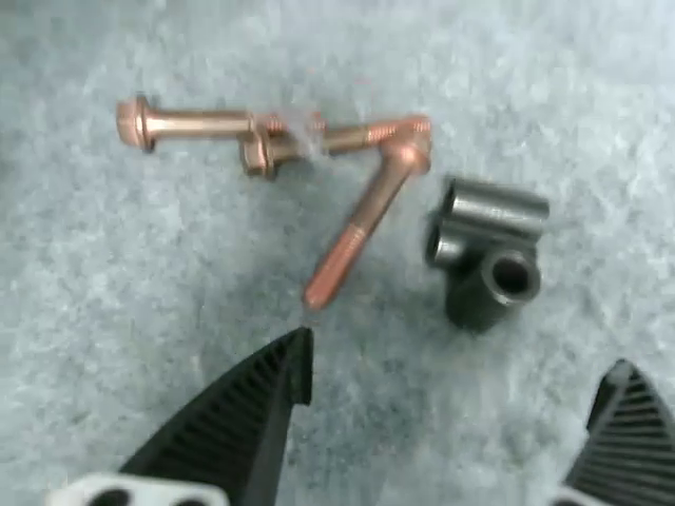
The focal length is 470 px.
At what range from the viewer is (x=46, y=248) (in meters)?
0.160

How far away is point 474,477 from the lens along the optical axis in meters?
0.143

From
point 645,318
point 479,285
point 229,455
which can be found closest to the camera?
point 229,455

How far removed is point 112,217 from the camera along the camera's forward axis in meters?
0.167

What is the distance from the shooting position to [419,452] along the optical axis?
0.474 feet

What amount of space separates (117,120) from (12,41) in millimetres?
64

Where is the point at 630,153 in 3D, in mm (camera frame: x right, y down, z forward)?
(117, -42, 199)

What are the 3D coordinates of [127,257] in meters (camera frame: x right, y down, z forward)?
(-0.076, 0.001, 0.161)

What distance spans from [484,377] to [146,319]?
11.1cm

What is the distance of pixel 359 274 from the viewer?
0.547ft

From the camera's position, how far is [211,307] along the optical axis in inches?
6.19

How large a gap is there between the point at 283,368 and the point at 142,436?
0.061m

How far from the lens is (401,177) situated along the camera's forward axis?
0.582 ft

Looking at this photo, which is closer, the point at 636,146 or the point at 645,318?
the point at 645,318

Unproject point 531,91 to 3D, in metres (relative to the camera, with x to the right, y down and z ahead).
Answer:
(0.078, -0.070, 0.207)

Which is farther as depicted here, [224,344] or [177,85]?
[177,85]

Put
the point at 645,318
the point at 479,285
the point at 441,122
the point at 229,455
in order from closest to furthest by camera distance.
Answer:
the point at 229,455 → the point at 479,285 → the point at 645,318 → the point at 441,122

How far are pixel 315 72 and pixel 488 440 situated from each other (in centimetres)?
15.3

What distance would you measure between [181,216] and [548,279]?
0.134 m

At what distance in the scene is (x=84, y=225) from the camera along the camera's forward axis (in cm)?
16.5

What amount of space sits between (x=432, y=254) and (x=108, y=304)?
0.110 meters

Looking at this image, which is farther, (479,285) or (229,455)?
(479,285)

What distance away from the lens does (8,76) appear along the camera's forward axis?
182 mm
